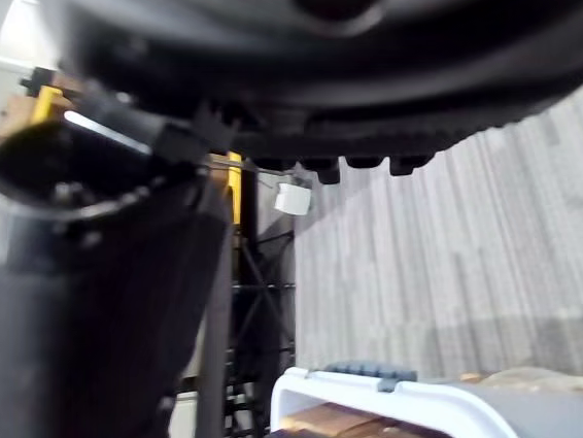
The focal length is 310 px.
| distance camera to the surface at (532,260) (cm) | 64.7 |
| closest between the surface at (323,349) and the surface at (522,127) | surface at (522,127) |
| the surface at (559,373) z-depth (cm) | 57.8 |
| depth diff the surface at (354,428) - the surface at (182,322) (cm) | 23.3 |
